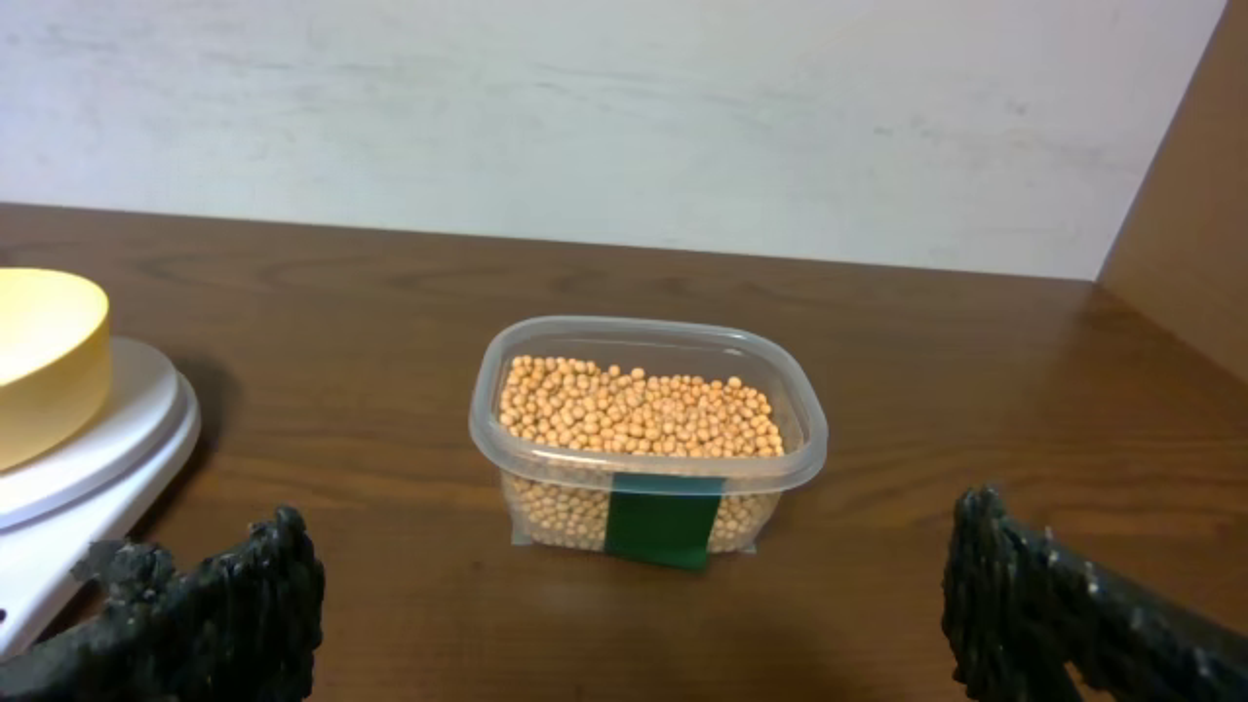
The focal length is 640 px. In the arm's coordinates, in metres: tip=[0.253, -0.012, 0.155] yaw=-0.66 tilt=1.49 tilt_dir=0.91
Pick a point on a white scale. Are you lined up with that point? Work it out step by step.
White scale: at (80, 494)
Where the gripper would land, going straight down: below the image
Error right in the image ≈ -0.221 m
Error up in the image ≈ 0.133 m
Image right, in the arm's axes = (cos(yaw), sin(yaw)) = (cos(-0.66), sin(-0.66)) = (0.790, -0.613)
Image up, in the arm's axes = (-sin(yaw), cos(yaw)) = (0.613, 0.790)
Move = error right × image right + error up × image up = -0.221 × (0.790, -0.613) + 0.133 × (0.613, 0.790) = (-0.093, 0.241) m
Target = tip + move = (0.253, -0.012) + (-0.093, 0.241) = (0.160, 0.229) m
Length of the move = √((-0.093)² + 0.241²) = 0.258 m
Lined up (within 0.02 m)? 0.258 ≥ 0.02, so no
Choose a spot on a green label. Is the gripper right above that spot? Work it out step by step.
Green label: at (660, 525)
Where the gripper would land, going straight down: below the image
Error right in the image ≈ 0.027 m
Error up in the image ≈ 0.138 m
Image right, in the arm's axes = (cos(yaw), sin(yaw)) = (cos(-0.66), sin(-0.66)) = (0.790, -0.613)
Image up, in the arm's axes = (-sin(yaw), cos(yaw)) = (0.613, 0.790)
Move = error right × image right + error up × image up = 0.027 × (0.790, -0.613) + 0.138 × (0.613, 0.790) = (0.106, 0.092) m
Target = tip + move = (0.253, -0.012) + (0.106, 0.092) = (0.359, 0.080) m
Length of the move = √(0.106² + 0.092²) = 0.140 m
Lined up (within 0.02 m)? 0.140 ≥ 0.02, so no
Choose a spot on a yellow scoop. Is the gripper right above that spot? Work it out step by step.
Yellow scoop: at (53, 305)
Where the gripper would land, going straight down: below the image
Error right in the image ≈ -0.272 m
Error up in the image ≈ 0.207 m
Image right, in the arm's axes = (cos(yaw), sin(yaw)) = (cos(-0.66), sin(-0.66)) = (0.790, -0.613)
Image up, in the arm's axes = (-sin(yaw), cos(yaw)) = (0.613, 0.790)
Move = error right × image right + error up × image up = -0.272 × (0.790, -0.613) + 0.207 × (0.613, 0.790) = (-0.088, 0.330) m
Target = tip + move = (0.253, -0.012) + (-0.088, 0.330) = (0.165, 0.318) m
Length of the move = √((-0.088)² + 0.330²) = 0.342 m
Lined up (within 0.02 m)? 0.342 ≥ 0.02, so no
